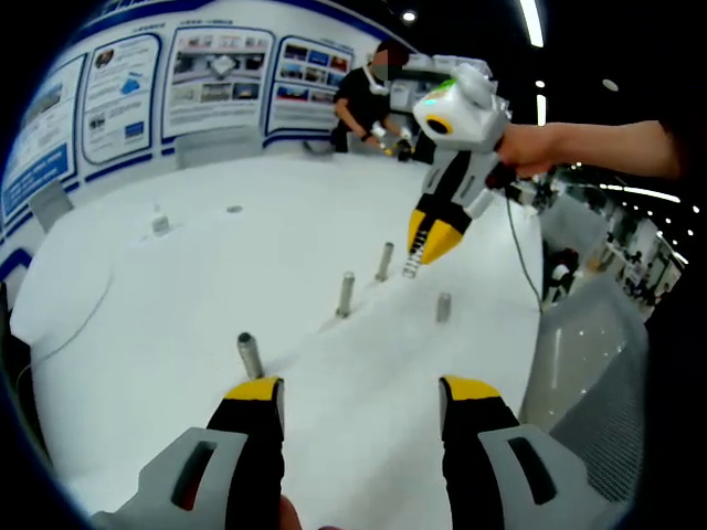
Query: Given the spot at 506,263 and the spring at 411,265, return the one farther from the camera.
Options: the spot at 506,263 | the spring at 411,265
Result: the spot at 506,263
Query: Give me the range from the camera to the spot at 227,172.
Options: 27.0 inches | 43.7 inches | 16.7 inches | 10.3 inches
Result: 27.0 inches
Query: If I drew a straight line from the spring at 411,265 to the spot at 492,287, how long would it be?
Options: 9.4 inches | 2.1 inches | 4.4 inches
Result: 9.4 inches
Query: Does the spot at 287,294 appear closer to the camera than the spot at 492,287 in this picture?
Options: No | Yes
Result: Yes
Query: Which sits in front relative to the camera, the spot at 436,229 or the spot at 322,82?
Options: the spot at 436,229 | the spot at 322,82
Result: the spot at 436,229
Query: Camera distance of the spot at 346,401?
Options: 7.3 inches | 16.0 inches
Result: 7.3 inches
